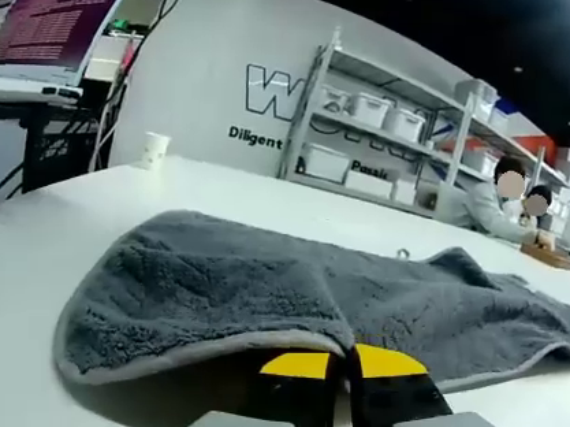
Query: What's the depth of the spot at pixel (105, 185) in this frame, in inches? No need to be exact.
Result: 16 inches
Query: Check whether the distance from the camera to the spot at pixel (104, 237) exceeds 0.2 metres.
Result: yes
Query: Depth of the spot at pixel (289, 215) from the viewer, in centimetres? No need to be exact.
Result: 54 centimetres
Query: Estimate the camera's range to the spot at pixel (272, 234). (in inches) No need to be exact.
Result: 15 inches
